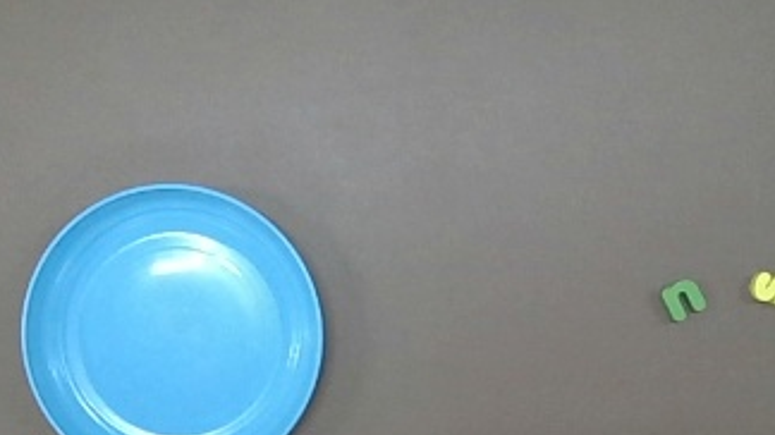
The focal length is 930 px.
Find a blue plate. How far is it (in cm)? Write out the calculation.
Pixel: (168, 307)
Edge pixels: (22, 334), (321, 334)
Apparent size = 321 − 22 = 299 px
Real size ≈ 19.7 cm
Depth = focal length × real size / apparent size = 930 × 19.7 / 299 = 61.3 cm
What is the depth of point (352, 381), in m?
0.625
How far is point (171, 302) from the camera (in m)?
0.620
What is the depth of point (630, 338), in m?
0.615
